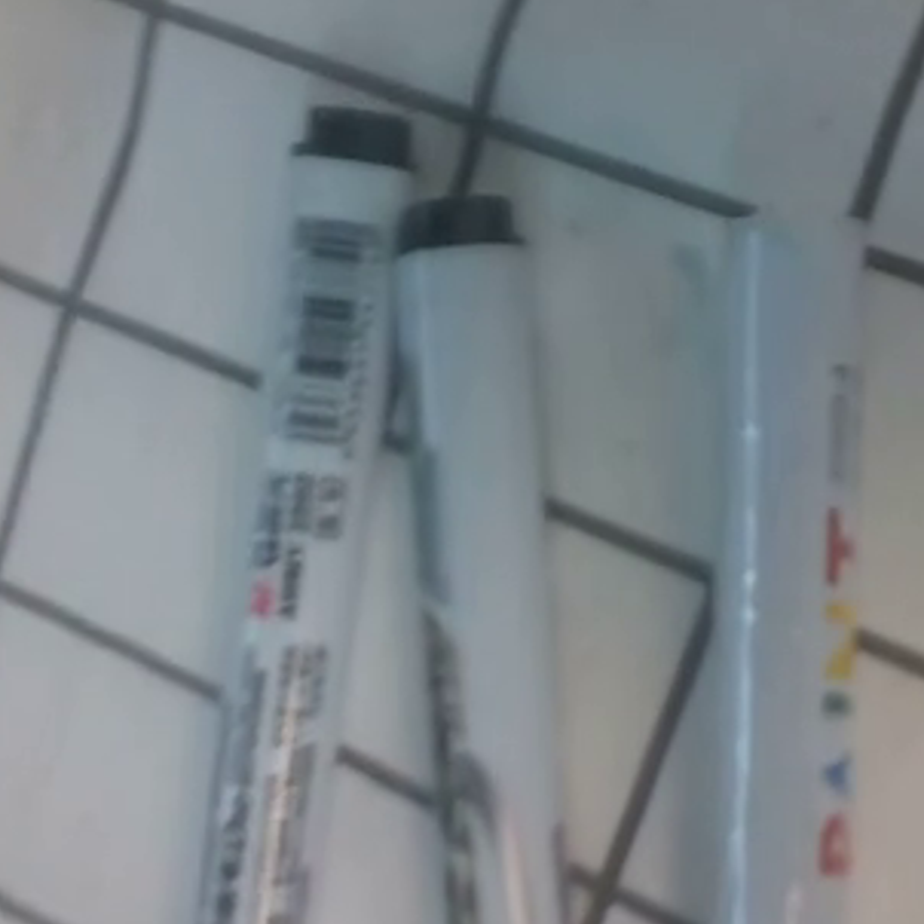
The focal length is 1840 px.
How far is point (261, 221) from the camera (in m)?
0.241
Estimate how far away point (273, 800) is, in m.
0.228
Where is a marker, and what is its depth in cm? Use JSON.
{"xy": [350, 166], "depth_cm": 22.1}
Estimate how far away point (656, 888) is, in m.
0.221
